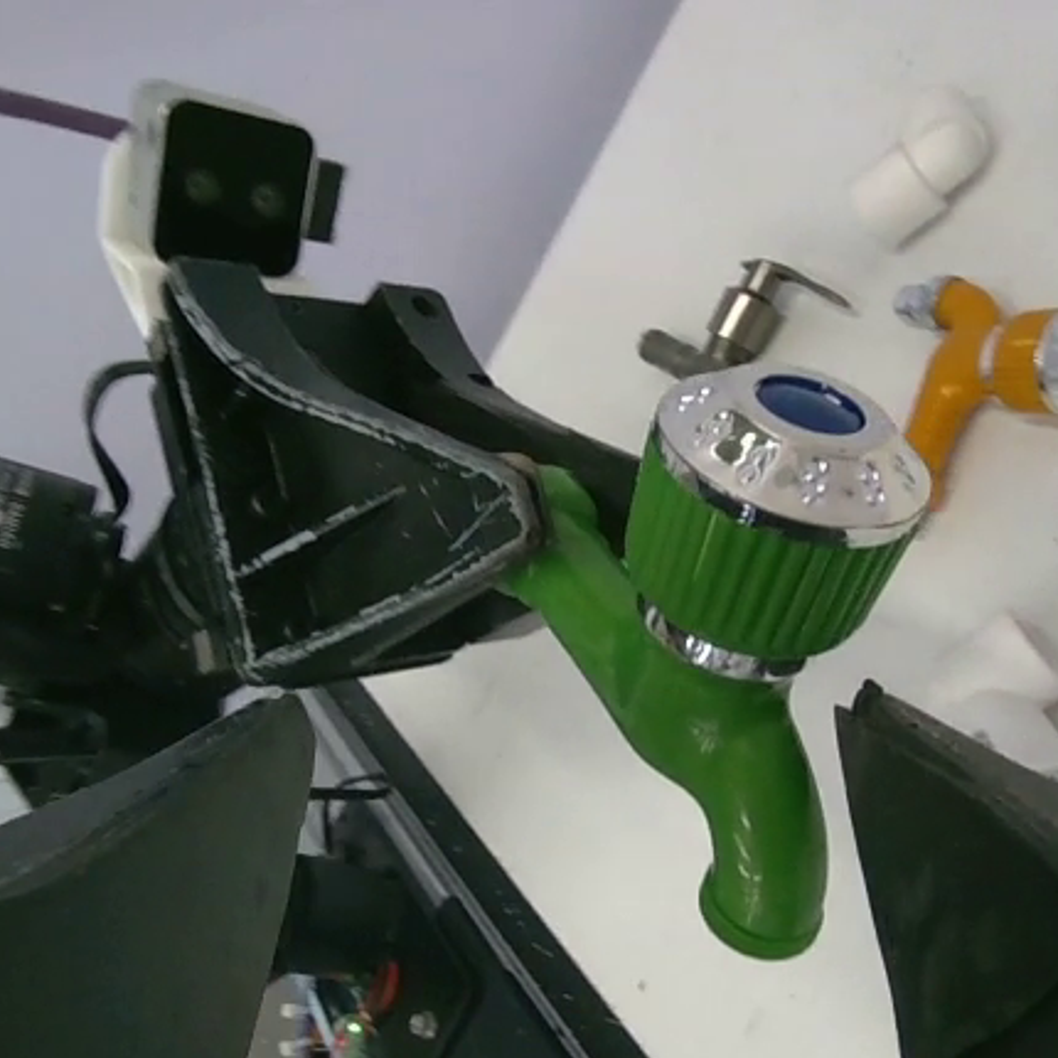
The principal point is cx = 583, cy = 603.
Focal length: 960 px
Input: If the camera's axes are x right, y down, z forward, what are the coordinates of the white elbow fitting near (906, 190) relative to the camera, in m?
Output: (0.140, -0.179, 0.414)
